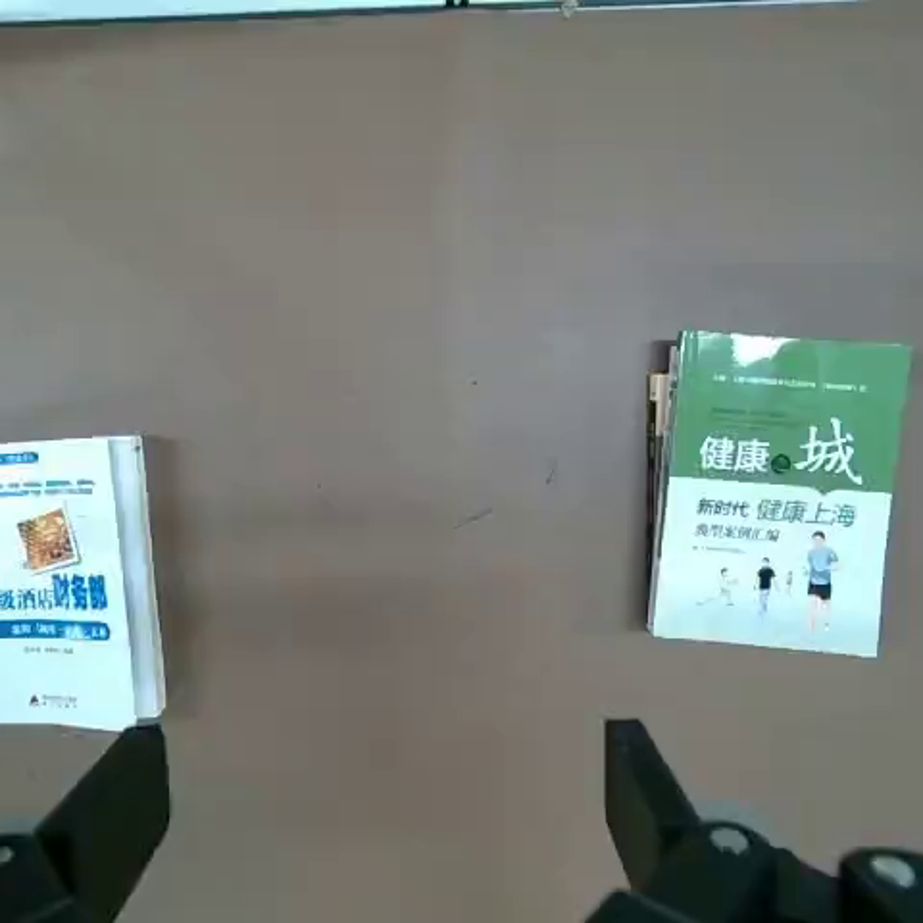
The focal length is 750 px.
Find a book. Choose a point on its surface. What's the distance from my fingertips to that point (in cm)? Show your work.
Where the fingertips would meet: at (392, 725), depth ≈ 15.6 cm
Book: at (49, 518), depth ≈ 59.9 cm
Forward = object depth - fingertip depth = 59.9 - 15.6 = 44.3 cm
Right of the fingertips ≈ -30.2 cm
Down from the fingertips ≈ -1.1 cm
Distance = √(forward² + right² + down²) = √(44.3² + (-30.2)² + (-1.1)²) = 53.6 cm
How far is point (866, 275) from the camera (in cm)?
59.7
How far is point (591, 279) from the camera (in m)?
0.61
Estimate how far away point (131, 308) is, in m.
0.62
